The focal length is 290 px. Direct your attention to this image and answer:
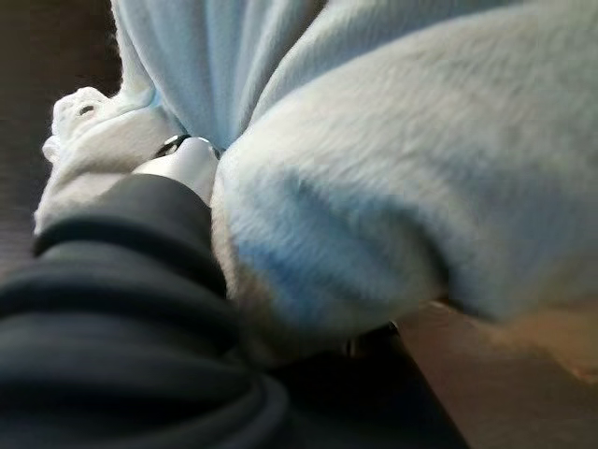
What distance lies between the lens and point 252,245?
6.3cm

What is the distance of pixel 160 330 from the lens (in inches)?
1.91

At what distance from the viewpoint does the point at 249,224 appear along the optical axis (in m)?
0.064

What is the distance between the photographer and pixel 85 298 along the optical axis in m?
0.045

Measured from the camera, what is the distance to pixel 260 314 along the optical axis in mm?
65

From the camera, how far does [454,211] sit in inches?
2.02

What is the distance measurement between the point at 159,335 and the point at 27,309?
0.019 meters

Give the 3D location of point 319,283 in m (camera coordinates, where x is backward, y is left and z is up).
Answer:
(-0.061, -0.009, -0.016)

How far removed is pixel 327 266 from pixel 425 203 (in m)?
0.022

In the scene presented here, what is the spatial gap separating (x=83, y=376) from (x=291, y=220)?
40 millimetres

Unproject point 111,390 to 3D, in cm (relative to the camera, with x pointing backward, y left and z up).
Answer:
(-4.1, 2.3, -2.5)

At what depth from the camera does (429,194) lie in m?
0.051

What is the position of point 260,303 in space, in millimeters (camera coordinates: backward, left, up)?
(-64, 4, -21)

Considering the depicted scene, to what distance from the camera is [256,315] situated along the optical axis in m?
0.065

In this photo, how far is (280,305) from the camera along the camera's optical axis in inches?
2.51
